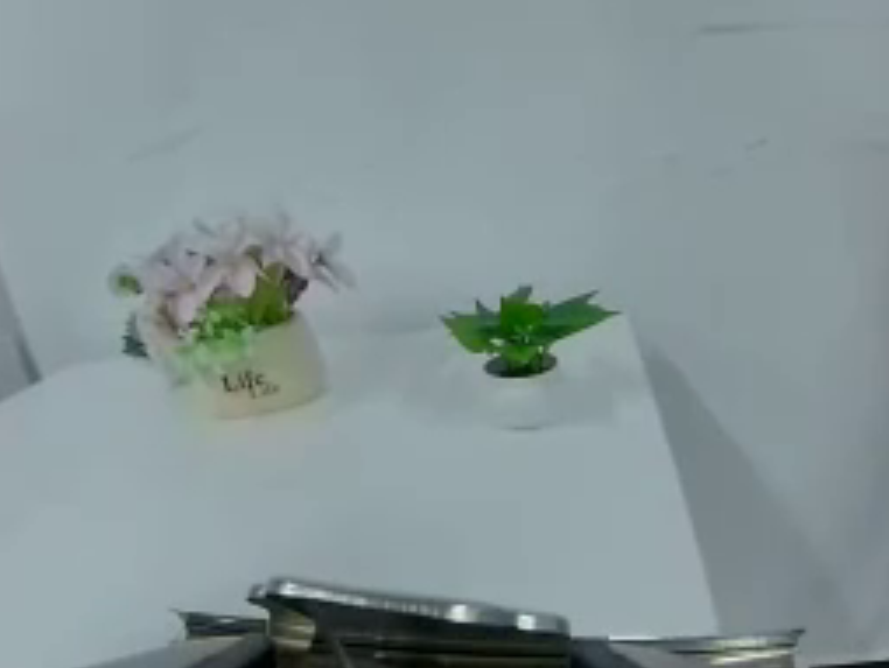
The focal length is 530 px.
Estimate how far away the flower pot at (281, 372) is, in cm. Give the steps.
True size ~ 13.2 cm
Edge pixels: (193, 402), (320, 351)
Apparent size = sqrt((320 - 193)**2 + (402 - 351)**2) = 137 px
Distance = focal length * true size / apparent size = 530 * 13.2 / 137 = 51.1 cm
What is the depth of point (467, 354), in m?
0.540
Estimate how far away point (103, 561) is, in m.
0.303
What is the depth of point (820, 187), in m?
0.502
